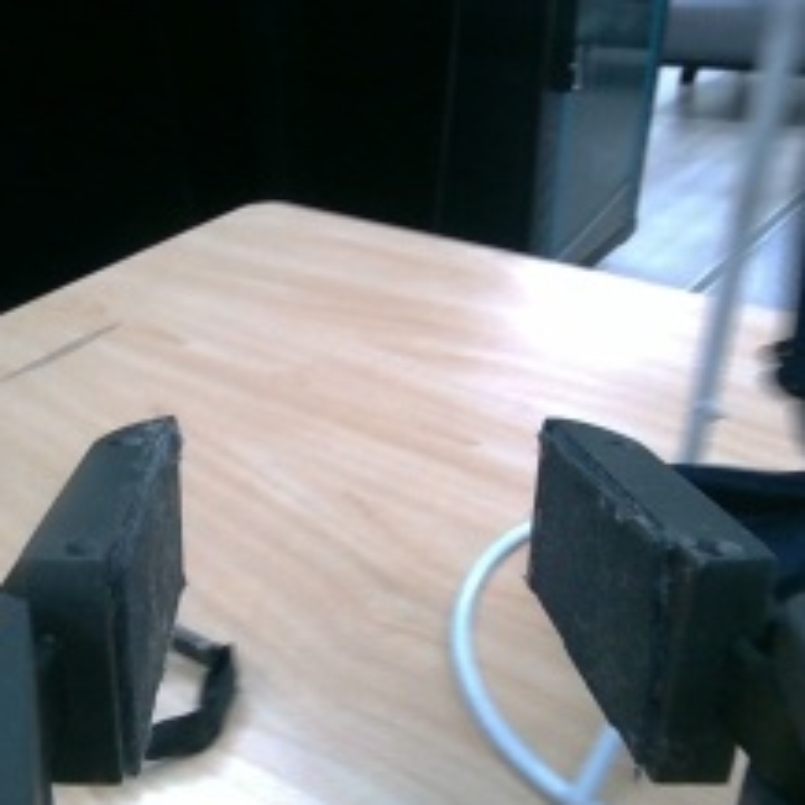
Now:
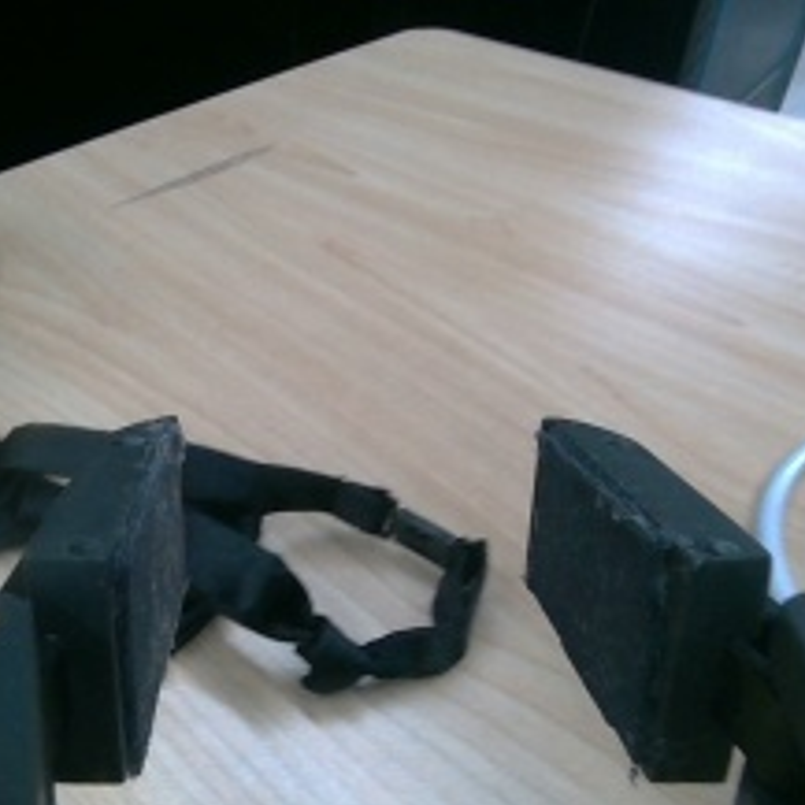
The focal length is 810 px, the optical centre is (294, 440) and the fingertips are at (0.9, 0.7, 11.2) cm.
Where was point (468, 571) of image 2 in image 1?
[217, 671]
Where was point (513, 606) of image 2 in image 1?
[264, 693]
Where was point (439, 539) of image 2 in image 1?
[195, 645]
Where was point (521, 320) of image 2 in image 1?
[303, 459]
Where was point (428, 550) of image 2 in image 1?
[193, 653]
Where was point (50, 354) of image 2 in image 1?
out of view
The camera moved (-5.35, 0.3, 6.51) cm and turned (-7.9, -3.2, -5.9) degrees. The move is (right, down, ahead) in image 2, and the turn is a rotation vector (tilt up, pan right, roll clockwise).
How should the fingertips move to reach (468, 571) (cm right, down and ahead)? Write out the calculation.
Match in image 1: (217, 671)
Lens distortion: small
Corrected for the turn = (217, 671) rotated by (7.9, 3.2, 5.9) degrees = (247, 547)
Shift in x = 247 − 468 = -221 px
Pixels from centre = 247 − 294 = -47 px
Depth = (focal length × move right − pixels from centre × move ahead) ÷ shift = (810 × (-5.35) − (-47) × 6.51) ÷ (-221) = (-4333.5 − (-305.97)) ÷ (-221) = -4027.53 ÷ (-221) = 18.2 cm
Right of the camera = (x − centre x) × depth ÷ focal length = (468 − 294) × 18.2 ÷ 810 = 3.9 cm
Down from the camera = (y − centre y) × depth ÷ focal length = (571 − 440) × 18.2 ÷ 810 = 2.9 cm
From the fingertips = (right, down, depth) − fingertips = (3.9, 2.9, 18.2) − (0.9, 0.7, 11.2) = (3.0, 2.2, 7.0) cm
Between the fingers? no
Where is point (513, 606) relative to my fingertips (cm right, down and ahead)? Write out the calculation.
Match in image 1: (264, 693)
Lens distortion: small
Corrected for the turn = (264, 693) rotated by (7.9, 3.2, 5.9) degrees = (290, 573)
Shift in x = 290 − 513 = -223 px
Pixels from centre = 290 − 294 = -4 px
Depth = (focal length × move right − pixels from centre × move ahead) ÷ shift = (810 × (-5.35) − (-4) × 6.51) ÷ (-223) = (-4333.5 − (-26.04)) ÷ (-223) = -4307.46 ÷ (-223) = 19.3 cm
Right of the camera = (x − centre x) × depth ÷ focal length = (513 − 294) × 19.3 ÷ 810 = 5.2 cm
Down from the camera = (y − centre y) × depth ÷ focal length = (606 − 440) × 19.3 ÷ 810 = 4.0 cm
From the fingertips = (right, down, depth) − fingertips = (5.2, 4.0, 19.3) − (0.9, 0.7, 11.2) = (4.3, 3.3, 8.1) cm
Between the fingers? no
